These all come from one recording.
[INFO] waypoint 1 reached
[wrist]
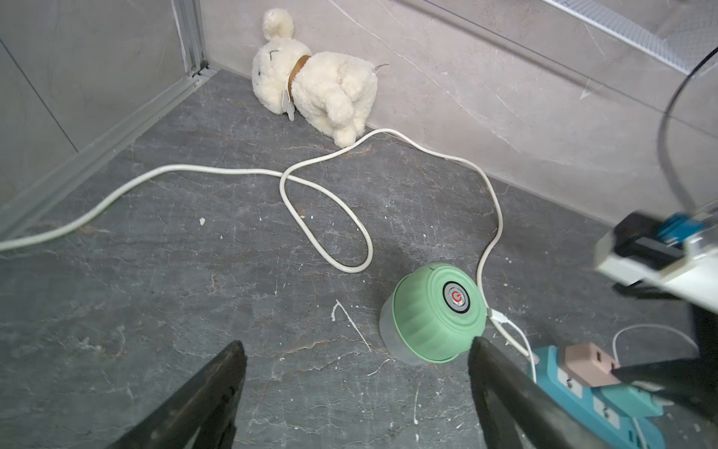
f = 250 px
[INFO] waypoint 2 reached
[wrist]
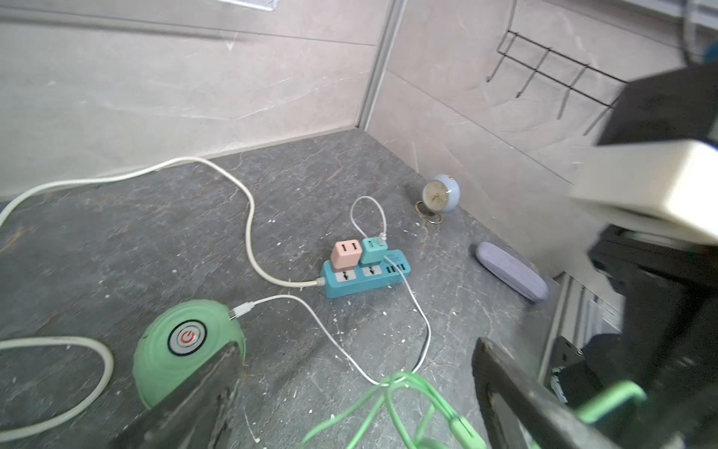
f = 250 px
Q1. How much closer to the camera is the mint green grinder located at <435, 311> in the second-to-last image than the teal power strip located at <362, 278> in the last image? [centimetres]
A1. 18.6 cm.

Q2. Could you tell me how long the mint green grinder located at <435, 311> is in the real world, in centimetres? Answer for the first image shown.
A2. 12.2 cm.

